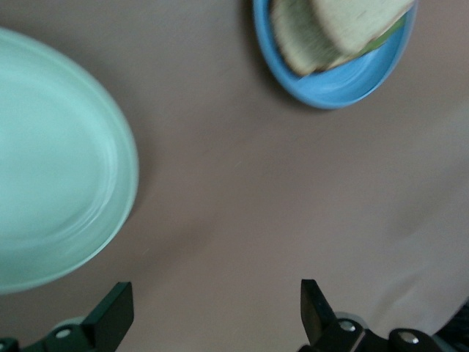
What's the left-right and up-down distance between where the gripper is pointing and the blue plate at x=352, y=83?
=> right 145 millimetres; up 158 millimetres
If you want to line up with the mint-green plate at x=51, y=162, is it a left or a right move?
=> left
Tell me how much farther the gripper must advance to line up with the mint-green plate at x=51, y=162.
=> 75 millimetres
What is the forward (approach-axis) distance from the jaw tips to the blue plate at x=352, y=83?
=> 180 millimetres
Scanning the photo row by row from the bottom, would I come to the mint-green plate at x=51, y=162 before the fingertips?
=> no
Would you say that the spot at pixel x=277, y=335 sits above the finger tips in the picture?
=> no
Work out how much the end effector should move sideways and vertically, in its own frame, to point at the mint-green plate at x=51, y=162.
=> left 143 millimetres; up 70 millimetres
